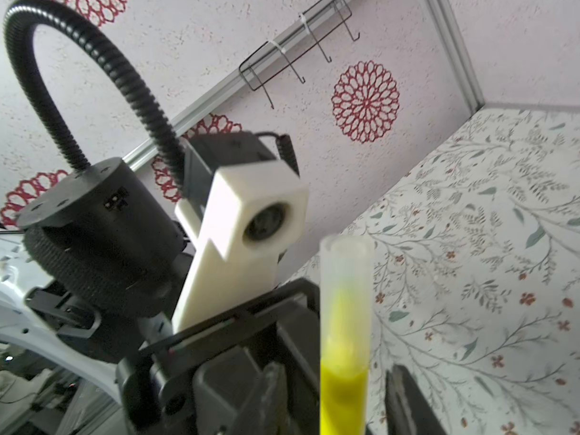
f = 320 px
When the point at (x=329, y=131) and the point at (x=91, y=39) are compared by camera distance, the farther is the point at (x=329, y=131).
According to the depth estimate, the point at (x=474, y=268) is 42.0 cm from the camera.
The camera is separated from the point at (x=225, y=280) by 15.2 cm.
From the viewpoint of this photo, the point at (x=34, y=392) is 118.1 cm away.
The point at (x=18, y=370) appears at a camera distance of 119.8 cm.
